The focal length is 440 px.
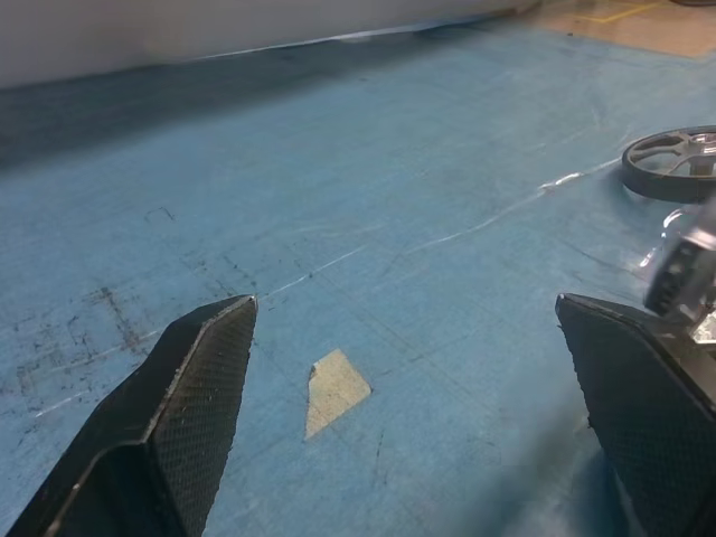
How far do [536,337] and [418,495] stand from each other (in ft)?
0.27

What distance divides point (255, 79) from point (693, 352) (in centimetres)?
44.9

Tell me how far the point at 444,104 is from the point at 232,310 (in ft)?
1.12

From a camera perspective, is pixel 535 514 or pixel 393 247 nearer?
pixel 535 514

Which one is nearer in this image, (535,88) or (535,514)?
(535,514)

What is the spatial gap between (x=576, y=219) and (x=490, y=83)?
0.24 meters

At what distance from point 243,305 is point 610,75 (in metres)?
0.50

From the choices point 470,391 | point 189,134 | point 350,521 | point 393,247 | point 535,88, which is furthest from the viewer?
point 535,88

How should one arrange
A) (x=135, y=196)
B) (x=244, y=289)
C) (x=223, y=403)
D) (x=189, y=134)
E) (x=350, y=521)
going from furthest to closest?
1. (x=189, y=134)
2. (x=135, y=196)
3. (x=244, y=289)
4. (x=350, y=521)
5. (x=223, y=403)

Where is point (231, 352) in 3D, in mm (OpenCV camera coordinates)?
(-26, 17, 91)

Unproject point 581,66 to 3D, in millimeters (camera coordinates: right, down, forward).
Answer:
(241, -223, 474)

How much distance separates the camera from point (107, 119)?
1.190 feet

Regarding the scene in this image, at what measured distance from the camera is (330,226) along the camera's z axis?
0.24m

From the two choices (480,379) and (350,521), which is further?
(480,379)

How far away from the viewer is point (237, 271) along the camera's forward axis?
210mm

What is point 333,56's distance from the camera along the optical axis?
0.50 m

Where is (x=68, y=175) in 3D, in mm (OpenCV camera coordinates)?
(-191, -64, 287)

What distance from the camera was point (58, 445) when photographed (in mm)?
142

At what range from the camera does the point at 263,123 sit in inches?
13.71

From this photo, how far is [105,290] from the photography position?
0.20 meters

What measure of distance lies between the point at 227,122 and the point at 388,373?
0.27m

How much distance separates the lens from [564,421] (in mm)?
150

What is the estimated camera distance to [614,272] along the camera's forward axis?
21.1 cm
